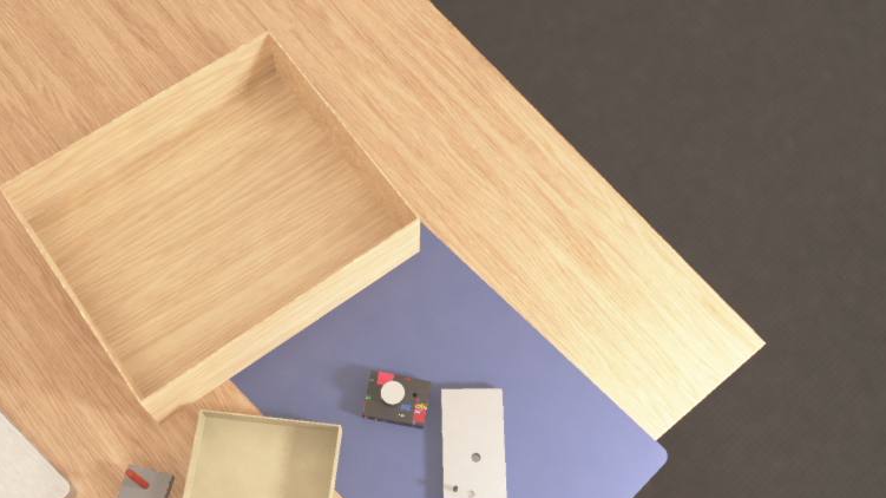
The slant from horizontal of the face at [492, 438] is 0 deg.
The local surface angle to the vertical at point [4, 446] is 90 deg.
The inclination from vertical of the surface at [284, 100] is 90 deg.
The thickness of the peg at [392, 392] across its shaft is 2.4 centimeters.
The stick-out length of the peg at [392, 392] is 1.4 centimeters.
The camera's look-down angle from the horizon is 67 deg.
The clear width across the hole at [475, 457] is 1.0 centimeters.
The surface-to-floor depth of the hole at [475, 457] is 0.9 centimeters.
